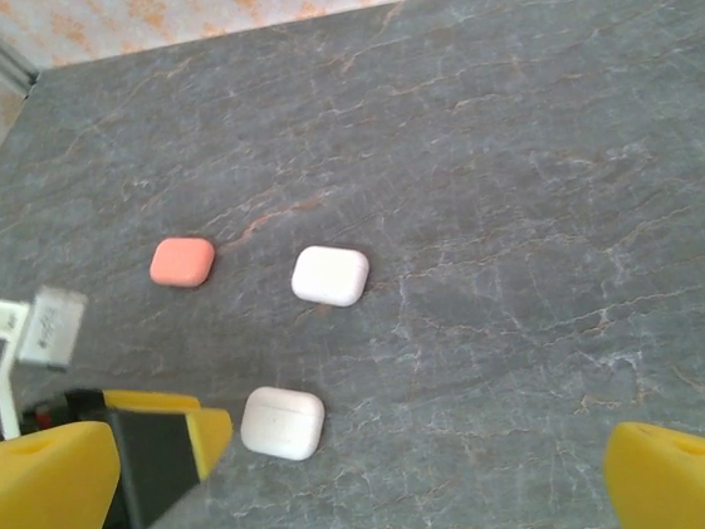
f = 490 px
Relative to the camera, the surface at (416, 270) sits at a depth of 37.2cm.
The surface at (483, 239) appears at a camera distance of 36.3cm.
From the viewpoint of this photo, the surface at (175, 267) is 43.4cm away.
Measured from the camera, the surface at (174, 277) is 43.2cm away.
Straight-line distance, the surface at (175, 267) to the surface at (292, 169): 13.8cm.
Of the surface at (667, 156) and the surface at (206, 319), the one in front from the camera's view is the surface at (667, 156).
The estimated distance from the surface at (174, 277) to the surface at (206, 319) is 4.9cm.
